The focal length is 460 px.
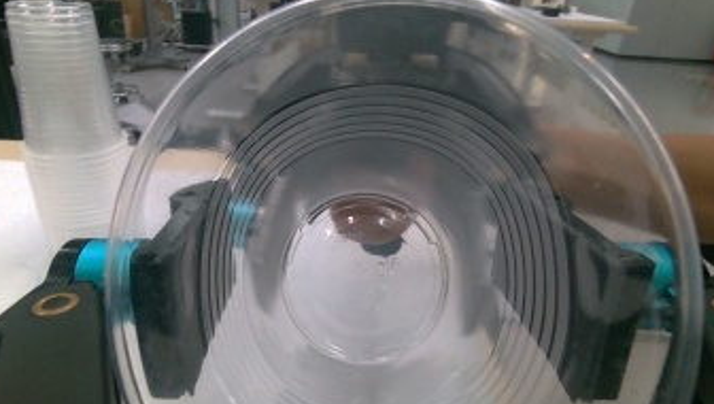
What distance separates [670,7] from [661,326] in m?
5.451

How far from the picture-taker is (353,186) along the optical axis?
131 millimetres

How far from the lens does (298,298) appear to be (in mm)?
122

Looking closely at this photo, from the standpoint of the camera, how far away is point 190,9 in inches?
147.66

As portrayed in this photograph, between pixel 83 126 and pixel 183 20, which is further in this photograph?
pixel 183 20

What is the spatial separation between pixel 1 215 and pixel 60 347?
43.4cm

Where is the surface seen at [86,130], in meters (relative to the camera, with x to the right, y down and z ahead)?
(-0.183, -0.048, 0.296)

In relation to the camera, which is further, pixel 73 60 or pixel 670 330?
pixel 73 60

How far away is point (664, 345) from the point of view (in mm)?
70

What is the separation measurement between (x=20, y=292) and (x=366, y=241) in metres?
0.299

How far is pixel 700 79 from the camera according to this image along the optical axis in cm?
436.8

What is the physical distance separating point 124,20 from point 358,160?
426.3cm

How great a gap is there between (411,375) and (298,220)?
0.165 ft

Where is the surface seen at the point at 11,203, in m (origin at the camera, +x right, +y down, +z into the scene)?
(-0.329, 0.001, 0.410)

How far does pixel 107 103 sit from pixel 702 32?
555.4 centimetres

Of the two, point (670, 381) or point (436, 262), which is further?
point (436, 262)

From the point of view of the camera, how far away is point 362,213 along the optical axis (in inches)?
5.09

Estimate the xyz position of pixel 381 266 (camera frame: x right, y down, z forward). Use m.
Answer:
(0.006, 0.018, 0.125)

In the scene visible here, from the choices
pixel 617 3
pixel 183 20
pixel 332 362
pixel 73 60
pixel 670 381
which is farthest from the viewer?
pixel 617 3

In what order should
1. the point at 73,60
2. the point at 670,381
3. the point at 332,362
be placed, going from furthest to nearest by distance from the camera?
the point at 73,60, the point at 332,362, the point at 670,381

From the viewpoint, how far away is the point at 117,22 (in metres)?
3.583

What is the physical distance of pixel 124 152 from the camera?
0.330 m

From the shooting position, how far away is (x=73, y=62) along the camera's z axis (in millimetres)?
277
